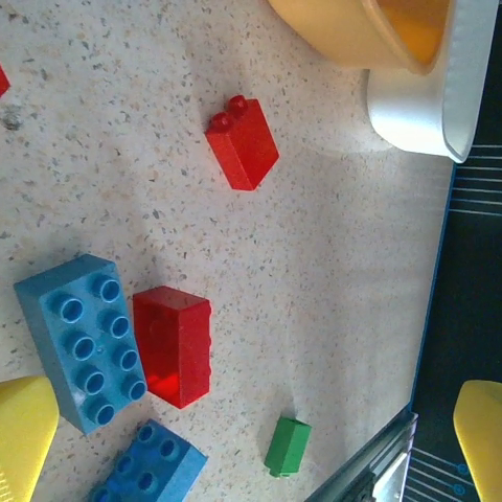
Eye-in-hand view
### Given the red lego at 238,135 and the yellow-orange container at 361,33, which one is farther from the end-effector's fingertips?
yellow-orange container

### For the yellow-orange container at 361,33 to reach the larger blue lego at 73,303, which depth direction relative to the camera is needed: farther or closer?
closer

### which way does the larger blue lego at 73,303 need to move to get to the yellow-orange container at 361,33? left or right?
right

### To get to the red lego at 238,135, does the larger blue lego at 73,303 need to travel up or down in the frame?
up

